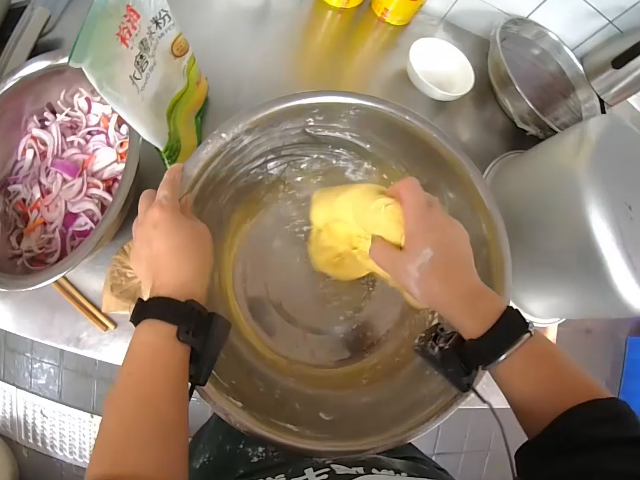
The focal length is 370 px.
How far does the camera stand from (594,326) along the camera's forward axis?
4.782 feet

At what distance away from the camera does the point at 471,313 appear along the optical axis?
0.929 ft

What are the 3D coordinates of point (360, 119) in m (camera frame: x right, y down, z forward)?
(0.051, -0.154, 0.452)

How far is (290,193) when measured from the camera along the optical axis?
517 mm

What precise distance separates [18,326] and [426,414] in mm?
583

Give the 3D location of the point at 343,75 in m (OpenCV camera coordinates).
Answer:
(0.050, -0.364, 0.758)

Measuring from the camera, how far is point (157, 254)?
296 mm

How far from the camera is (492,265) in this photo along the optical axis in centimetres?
43.5

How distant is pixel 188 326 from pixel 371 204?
199 mm

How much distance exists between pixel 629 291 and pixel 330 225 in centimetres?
39.3

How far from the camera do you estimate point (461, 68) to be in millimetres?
566

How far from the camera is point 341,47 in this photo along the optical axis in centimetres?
70.8

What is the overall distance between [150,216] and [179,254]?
5.0 centimetres

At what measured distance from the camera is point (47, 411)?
1016 millimetres

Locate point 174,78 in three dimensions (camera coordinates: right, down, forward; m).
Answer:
(-0.173, -0.196, 0.389)

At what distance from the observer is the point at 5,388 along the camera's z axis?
99.2 cm
